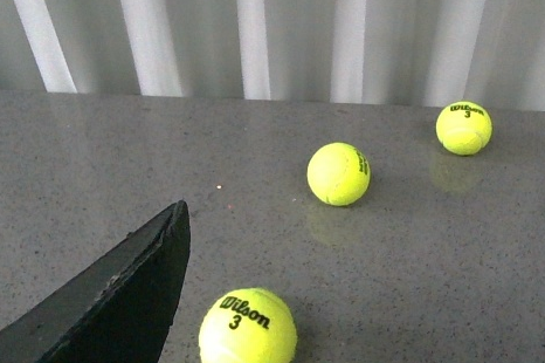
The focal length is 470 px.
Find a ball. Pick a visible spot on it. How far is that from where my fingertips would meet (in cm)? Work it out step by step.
Where the fingertips would meet: at (374, 222), depth ≈ 10.2 cm
Ball: at (247, 333), depth ≈ 30.4 cm
Ahead = object depth - fingertip depth = 30.4 - 10.2 = 20.2 cm
Right of the fingertips ≈ -6.6 cm
Down from the fingertips ≈ 11.5 cm
Total distance = √(ahead² + right² + down²) = √(20.2² + (-6.6)² + 11.5²) = 24.2 cm
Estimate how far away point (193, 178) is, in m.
0.530
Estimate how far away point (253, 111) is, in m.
0.669
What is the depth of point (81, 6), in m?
0.644
